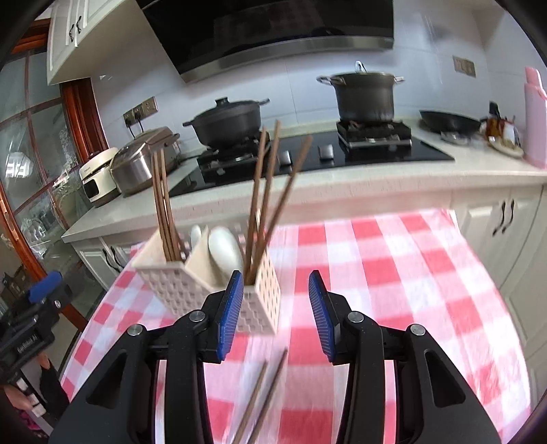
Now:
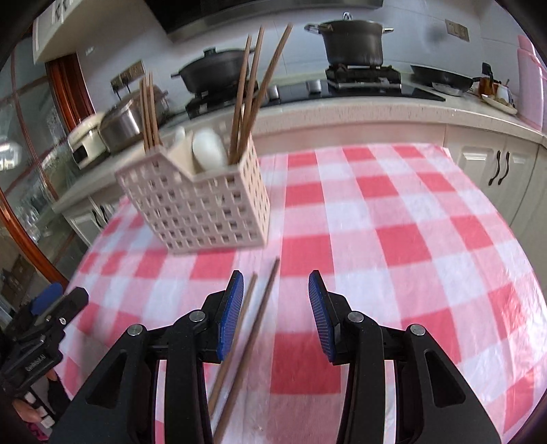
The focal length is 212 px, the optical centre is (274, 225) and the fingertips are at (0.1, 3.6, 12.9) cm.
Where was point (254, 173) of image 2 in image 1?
[268, 276]
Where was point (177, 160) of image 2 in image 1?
[197, 274]
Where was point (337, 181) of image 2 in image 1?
[345, 264]
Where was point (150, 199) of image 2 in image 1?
[171, 293]
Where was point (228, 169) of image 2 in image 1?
[246, 289]
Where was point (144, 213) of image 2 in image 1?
[164, 300]
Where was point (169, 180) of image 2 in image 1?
[189, 286]
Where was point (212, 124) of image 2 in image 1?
[227, 223]
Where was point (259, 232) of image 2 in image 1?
[270, 325]
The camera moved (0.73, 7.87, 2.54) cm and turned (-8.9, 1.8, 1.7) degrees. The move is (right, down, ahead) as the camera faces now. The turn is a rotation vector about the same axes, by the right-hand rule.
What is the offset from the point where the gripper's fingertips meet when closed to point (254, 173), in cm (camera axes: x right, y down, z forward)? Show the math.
In image 1: (268, 276)
Lens distortion: small
With the camera's turn undone = (268, 276) rotated by (8.9, -1.8, -1.7) degrees = (263, 242)
Parallax in y = 242 − 173 = 69 px
Pixels from centre = 242 − 225 = 17 px
Depth = (focal length × move down − pixels from centre × move ahead) ÷ parallax = (212 × 7.87 − 17 × 2.54) ÷ 69 = (1668.44 − 43.18) ÷ 69 = 1625.26 ÷ 69 = 23.6 cm
Right of the camera ≈ -2.3 cm
Down from the camera ≈ -6.0 cm
Offset = (right, down, depth) − fingertips = (-2.3, -6.0, 23.6) − (0.1, 3.6, 12.9) = (-2.4, -9.6, 10.7) cm
Would the fingertips close on that exact spot? no
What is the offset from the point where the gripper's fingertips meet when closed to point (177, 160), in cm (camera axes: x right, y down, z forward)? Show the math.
In image 1: (197, 274)
Lens distortion: too large to triangulate
Estimated depth ≈ 19.4 cm
Right of the camera ≈ -10.0 cm
Down from the camera ≈ -6.8 cm
Offset = (right, down, depth) − fingertips = (-10.0, -6.8, 19.4) − (0.1, 3.6, 12.9) = (-10.1, -10.4, 6.5) cm
Would the fingertips close on that exact spot? no
